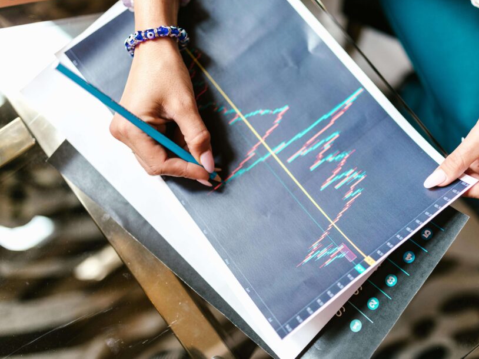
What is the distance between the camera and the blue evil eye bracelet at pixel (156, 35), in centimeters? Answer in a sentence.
The z-distance from the camera to the blue evil eye bracelet at pixel (156, 35) is 56 cm.

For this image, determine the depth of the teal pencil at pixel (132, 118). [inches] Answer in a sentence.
Measured from the camera, the teal pencil at pixel (132, 118) is 20 in away.

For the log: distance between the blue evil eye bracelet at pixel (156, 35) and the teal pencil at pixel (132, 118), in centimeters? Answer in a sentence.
As the crow flies, the blue evil eye bracelet at pixel (156, 35) to the teal pencil at pixel (132, 118) is 9 cm.

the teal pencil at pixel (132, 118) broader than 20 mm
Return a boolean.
False

